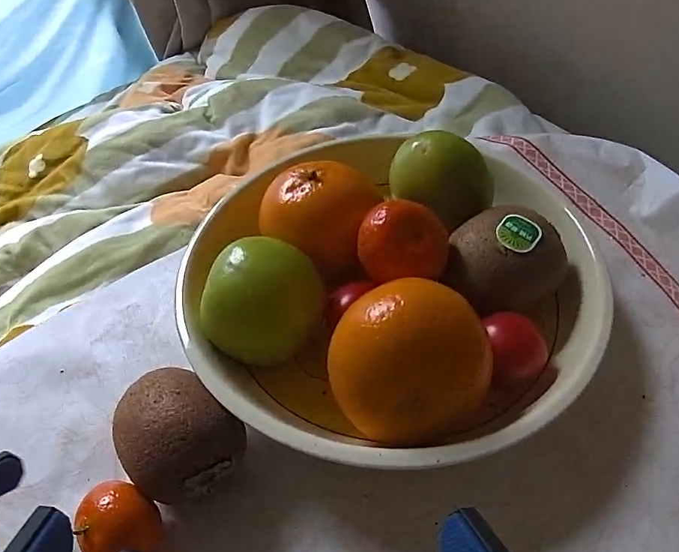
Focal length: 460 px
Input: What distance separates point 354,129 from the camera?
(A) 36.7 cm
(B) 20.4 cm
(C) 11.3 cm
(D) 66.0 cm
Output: (D) 66.0 cm
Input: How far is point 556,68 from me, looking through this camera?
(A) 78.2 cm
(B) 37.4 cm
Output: (A) 78.2 cm
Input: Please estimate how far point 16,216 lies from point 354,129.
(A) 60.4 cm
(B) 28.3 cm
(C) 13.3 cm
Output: (A) 60.4 cm
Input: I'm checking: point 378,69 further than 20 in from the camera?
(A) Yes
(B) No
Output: (A) Yes
